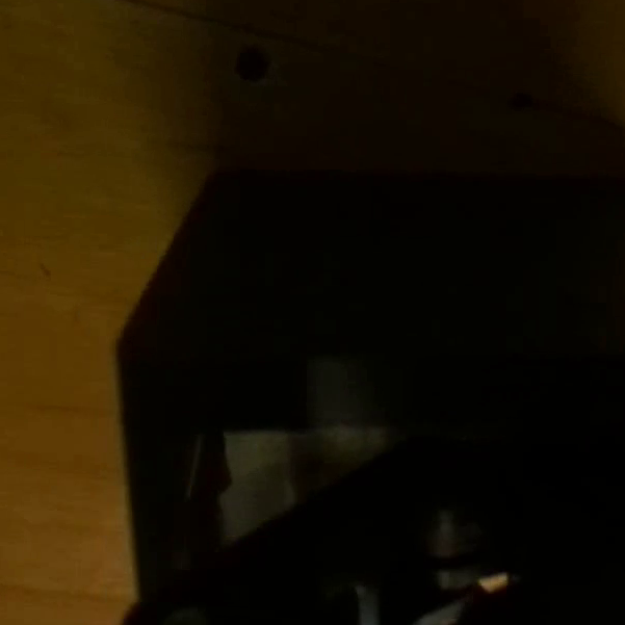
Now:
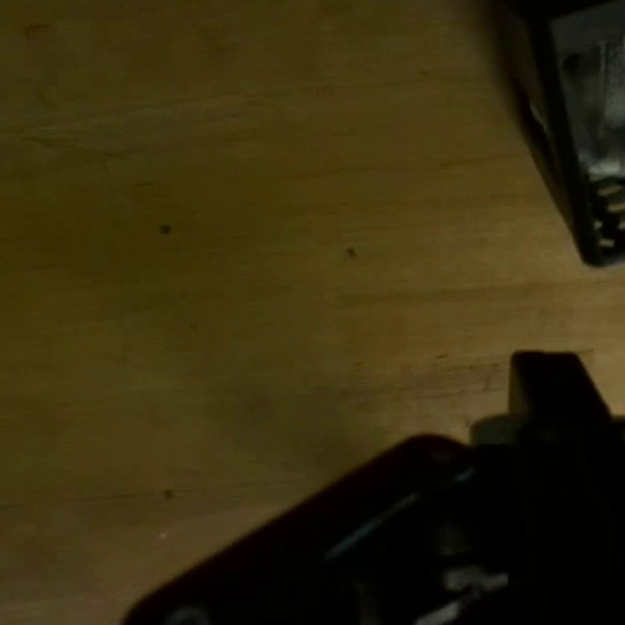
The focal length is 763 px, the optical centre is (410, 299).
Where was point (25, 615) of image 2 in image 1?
out of view
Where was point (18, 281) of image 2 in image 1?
out of view
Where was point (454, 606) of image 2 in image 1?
on the gripper
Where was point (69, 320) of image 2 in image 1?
out of view
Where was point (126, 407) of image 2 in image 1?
out of view
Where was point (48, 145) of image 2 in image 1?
out of view
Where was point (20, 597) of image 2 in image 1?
out of view
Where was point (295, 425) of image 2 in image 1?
out of view
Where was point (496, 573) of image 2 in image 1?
on the gripper
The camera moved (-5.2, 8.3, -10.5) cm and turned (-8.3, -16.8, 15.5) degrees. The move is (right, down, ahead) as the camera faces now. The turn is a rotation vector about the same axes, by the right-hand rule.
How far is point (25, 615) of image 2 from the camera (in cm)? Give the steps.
In image 1: out of view, so can't triangulate
Depth by eye ≈ 51.6 cm
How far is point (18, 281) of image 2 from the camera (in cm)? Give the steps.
In image 1: out of view, so can't triangulate
Depth by eye ≈ 39.8 cm
